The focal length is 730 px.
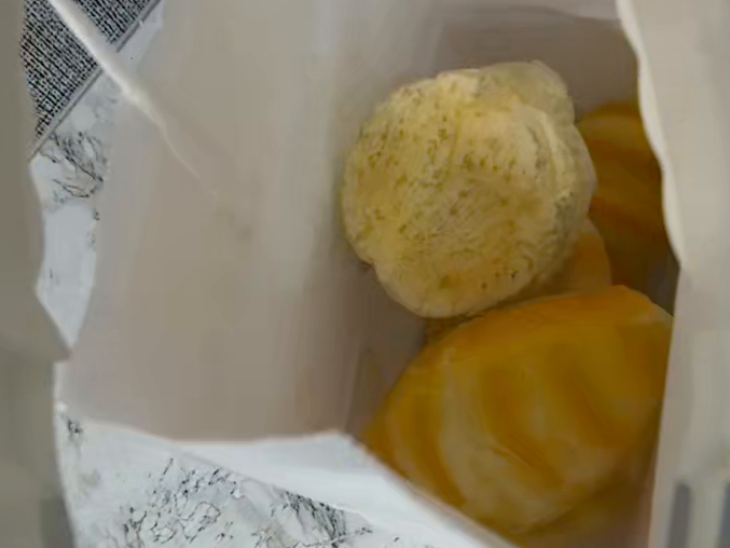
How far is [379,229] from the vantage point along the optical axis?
228 mm

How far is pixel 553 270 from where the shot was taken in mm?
230

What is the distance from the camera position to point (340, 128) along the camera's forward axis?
0.238 m

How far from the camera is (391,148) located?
23.0cm

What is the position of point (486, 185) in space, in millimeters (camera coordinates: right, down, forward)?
(37, -25, 223)

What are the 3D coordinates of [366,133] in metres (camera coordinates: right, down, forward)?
(0.000, -0.042, 0.239)

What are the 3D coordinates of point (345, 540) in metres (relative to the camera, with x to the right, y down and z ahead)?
(-0.011, 0.135, 0.379)

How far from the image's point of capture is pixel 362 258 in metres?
0.245

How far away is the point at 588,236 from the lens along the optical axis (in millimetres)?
242

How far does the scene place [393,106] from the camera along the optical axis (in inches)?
9.22

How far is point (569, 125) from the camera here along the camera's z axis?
0.233 meters

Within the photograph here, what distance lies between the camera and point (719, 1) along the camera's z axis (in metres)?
0.076
